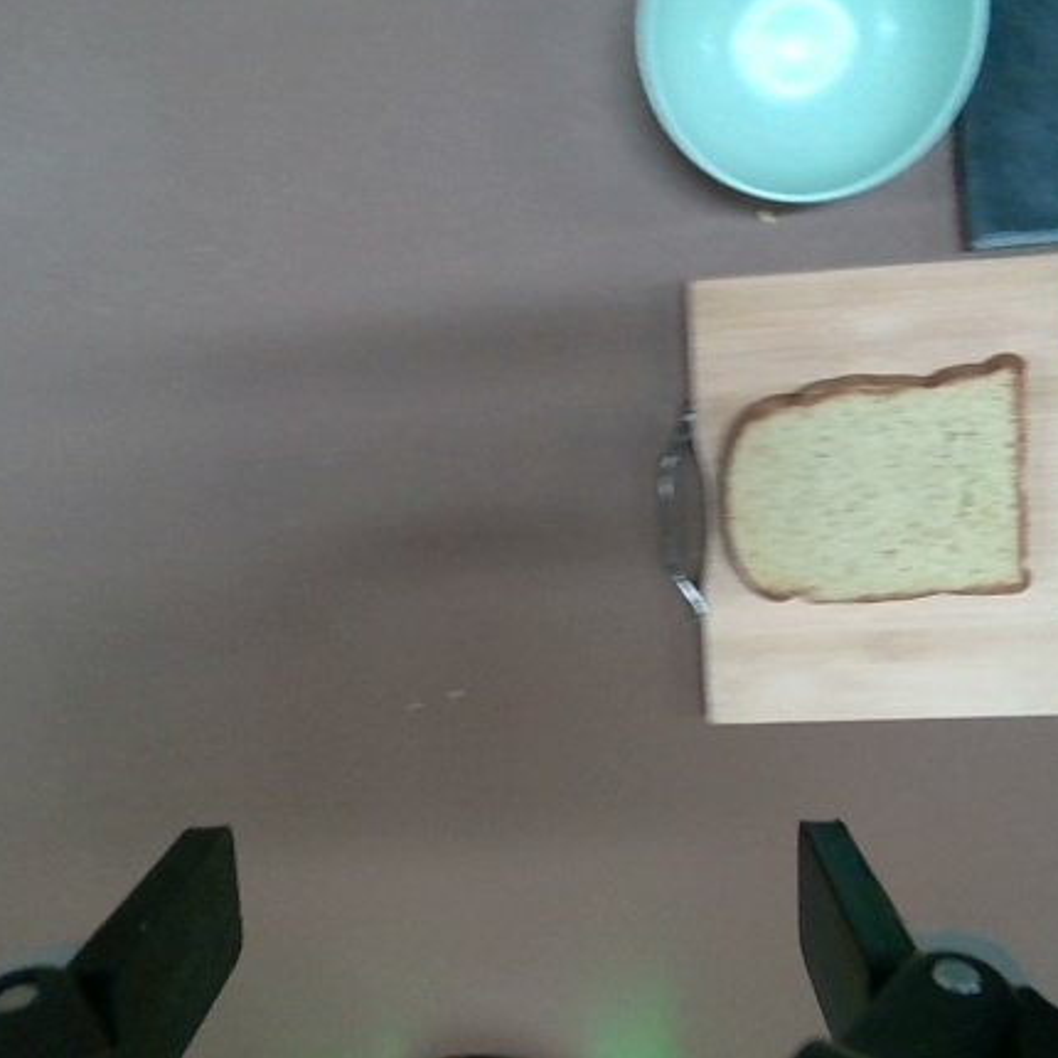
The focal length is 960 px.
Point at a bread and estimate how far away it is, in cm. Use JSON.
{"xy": [869, 488], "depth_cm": 45.2}
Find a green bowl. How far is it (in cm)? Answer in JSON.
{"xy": [810, 25], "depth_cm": 41.1}
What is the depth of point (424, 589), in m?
0.518
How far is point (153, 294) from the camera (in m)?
0.482
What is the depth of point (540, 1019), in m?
0.601
